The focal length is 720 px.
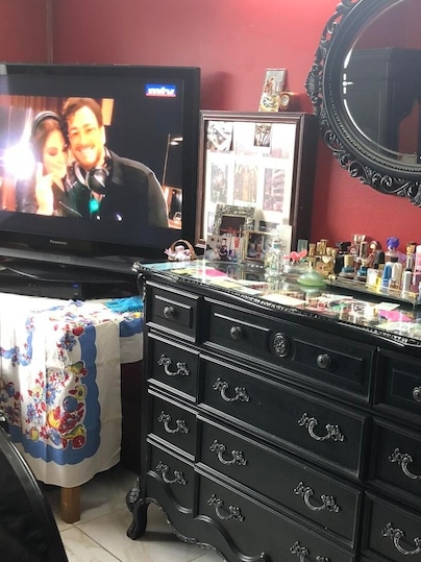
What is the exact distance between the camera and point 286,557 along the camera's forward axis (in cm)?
198

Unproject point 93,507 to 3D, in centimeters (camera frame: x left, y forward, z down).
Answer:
(46, 282, 89)

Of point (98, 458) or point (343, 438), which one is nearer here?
point (343, 438)

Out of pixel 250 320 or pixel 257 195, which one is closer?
pixel 250 320

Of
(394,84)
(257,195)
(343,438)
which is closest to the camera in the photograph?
(343,438)

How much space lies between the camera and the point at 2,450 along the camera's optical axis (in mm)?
1429

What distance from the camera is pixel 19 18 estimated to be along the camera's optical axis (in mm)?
3496

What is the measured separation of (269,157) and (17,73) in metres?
1.24

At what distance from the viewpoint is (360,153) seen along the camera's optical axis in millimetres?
2193

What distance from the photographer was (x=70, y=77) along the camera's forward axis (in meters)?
2.95

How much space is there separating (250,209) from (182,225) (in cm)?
36

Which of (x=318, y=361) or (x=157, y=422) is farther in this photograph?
(x=157, y=422)

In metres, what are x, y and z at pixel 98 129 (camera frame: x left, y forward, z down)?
(0.44, 2.92, -0.60)

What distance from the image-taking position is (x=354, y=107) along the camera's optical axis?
2.22 metres

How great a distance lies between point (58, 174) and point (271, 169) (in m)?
1.03

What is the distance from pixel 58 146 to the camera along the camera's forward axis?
9.92ft

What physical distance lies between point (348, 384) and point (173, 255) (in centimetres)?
104

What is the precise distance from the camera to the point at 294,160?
92.9 inches

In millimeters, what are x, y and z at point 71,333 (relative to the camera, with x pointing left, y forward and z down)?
(485, 2544, 184)

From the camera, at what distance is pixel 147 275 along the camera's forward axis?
2370 millimetres

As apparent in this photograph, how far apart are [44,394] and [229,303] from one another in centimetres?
94

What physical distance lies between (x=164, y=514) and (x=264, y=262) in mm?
1030

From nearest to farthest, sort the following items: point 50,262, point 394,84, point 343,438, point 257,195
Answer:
point 343,438
point 394,84
point 257,195
point 50,262
